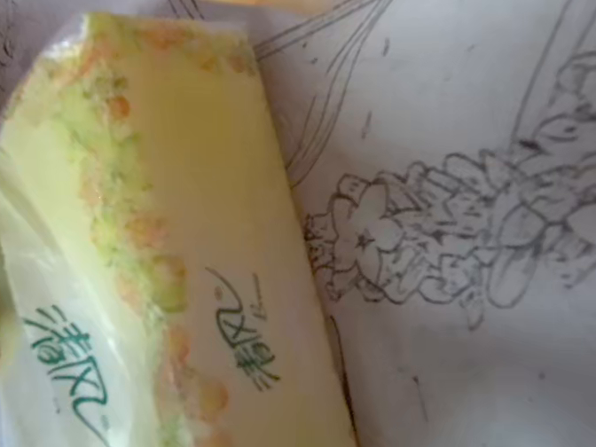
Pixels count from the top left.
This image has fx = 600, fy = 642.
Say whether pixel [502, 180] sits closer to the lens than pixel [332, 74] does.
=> yes
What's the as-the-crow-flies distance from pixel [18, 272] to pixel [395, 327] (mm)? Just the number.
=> 82
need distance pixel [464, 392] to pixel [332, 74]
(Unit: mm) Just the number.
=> 64
